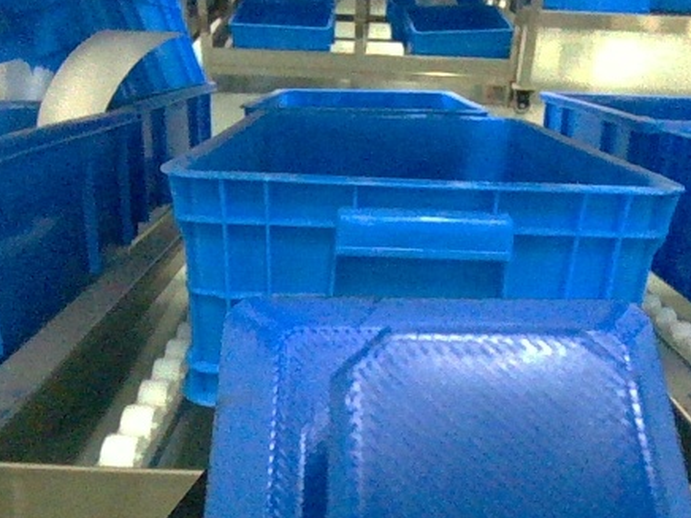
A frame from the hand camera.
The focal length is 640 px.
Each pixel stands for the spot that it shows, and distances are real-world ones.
**Let me check the distance from pixel (629, 200) to pixel (479, 252).**
Pixel (479, 252) lies at a distance from pixel (629, 200) of about 3.7 inches.

**Let me check the distance from pixel (365, 387) to pixel (135, 105).**
Pixel (135, 105) lies at a distance from pixel (365, 387) of about 31.3 inches.

**Let me check the distance from pixel (682, 290) to pixel (43, 192).**
Pixel (43, 192) lies at a distance from pixel (682, 290) of about 24.6 inches.

